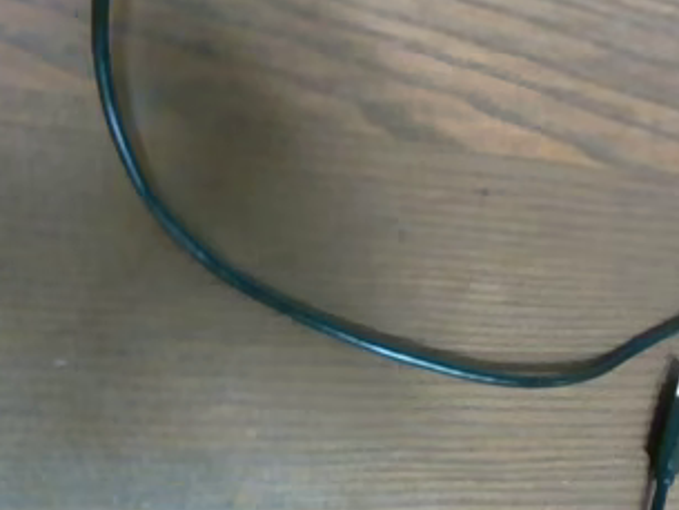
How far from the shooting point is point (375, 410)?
23.8 cm

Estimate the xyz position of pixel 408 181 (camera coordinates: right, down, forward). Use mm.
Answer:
(25, -26, 262)

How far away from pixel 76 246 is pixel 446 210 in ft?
0.41

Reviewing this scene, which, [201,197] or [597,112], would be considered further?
[597,112]

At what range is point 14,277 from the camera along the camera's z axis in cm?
21.7

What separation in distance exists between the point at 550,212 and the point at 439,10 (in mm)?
89

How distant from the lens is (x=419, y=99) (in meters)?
0.27

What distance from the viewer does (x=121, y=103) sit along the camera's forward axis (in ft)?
0.78

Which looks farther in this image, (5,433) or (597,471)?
(597,471)

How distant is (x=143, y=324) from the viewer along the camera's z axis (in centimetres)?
22.4

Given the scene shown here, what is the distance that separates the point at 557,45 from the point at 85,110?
184 mm

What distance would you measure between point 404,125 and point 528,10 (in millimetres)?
81

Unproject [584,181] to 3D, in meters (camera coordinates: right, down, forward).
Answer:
(0.098, -0.029, 0.285)

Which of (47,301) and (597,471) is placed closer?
(47,301)

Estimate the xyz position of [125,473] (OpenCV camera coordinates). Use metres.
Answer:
(-0.062, 0.064, 0.212)

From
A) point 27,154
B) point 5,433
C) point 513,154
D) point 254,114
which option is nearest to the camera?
point 5,433

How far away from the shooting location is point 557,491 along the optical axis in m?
0.25

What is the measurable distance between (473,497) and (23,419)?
5.63 inches

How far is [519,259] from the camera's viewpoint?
0.879 ft

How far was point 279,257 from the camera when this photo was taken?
241mm

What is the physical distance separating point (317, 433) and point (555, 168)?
0.459 feet

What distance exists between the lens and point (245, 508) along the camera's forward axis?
0.22 metres

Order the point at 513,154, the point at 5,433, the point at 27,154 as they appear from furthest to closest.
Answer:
the point at 513,154 > the point at 27,154 > the point at 5,433
